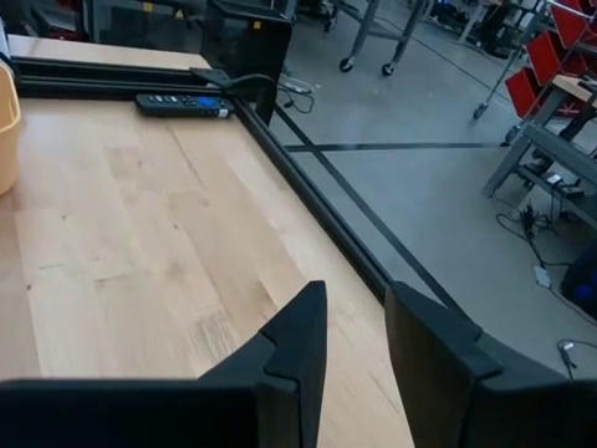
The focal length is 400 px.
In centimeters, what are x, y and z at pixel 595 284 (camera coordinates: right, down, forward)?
(151.8, 30.8, 195.3)

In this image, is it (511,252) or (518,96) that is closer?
(511,252)

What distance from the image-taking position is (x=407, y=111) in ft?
11.134

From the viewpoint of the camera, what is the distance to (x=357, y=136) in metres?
2.749

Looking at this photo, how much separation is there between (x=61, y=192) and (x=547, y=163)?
3.122 meters

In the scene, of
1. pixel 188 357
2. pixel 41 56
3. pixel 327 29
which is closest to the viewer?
pixel 188 357

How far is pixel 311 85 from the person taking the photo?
10.477 ft

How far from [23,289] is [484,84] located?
216.00 inches

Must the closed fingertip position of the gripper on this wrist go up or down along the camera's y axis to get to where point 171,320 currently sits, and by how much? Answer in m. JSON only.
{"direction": "down", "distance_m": 0.062}

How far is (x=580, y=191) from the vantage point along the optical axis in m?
2.585

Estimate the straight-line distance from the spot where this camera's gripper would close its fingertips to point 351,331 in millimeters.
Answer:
292

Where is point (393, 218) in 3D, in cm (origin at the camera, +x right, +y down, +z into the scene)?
(50.9, -3.0, 211.7)

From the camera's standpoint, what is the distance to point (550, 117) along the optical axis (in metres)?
2.387

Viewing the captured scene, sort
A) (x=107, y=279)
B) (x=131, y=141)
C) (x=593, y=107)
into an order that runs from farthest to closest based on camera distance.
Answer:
(x=593, y=107)
(x=131, y=141)
(x=107, y=279)

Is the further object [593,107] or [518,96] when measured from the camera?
[518,96]

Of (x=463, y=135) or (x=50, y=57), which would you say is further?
(x=463, y=135)

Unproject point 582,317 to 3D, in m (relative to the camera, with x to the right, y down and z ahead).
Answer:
(1.456, 0.481, 1.958)

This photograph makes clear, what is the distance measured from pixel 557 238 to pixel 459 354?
2964 mm

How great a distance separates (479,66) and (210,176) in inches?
227.29

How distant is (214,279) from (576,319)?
218.9 cm

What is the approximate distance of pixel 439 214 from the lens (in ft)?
7.517

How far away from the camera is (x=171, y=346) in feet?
1.061

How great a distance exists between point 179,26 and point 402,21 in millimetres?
3205

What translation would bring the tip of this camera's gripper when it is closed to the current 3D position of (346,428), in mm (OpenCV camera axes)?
(22, 142, 204)

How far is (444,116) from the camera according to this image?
11.809 feet

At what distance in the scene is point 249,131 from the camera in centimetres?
61.0

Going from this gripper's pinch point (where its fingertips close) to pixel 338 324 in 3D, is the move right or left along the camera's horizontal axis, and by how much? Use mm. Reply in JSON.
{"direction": "right", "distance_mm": 24}
